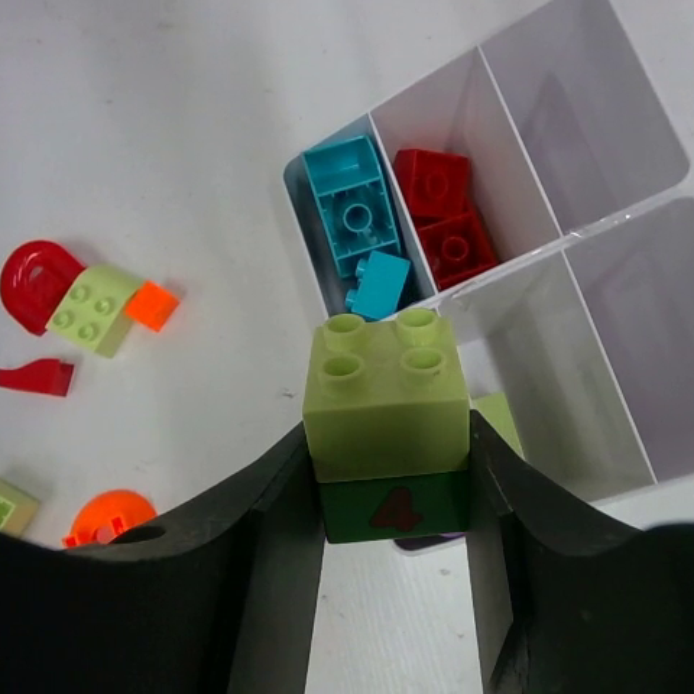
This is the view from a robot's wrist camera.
<question>Estimate the lime brick at pixel [388, 398]'s real width, not how big it looks in the image. Roughly is fine.</question>
<answer>31 mm</answer>
<question>When you look at this photo, can you tell me which of the two, the white organiser or the dark green brick at pixel [425, 505], is positioned farther away from the camera that took it?</question>
<answer>the white organiser</answer>
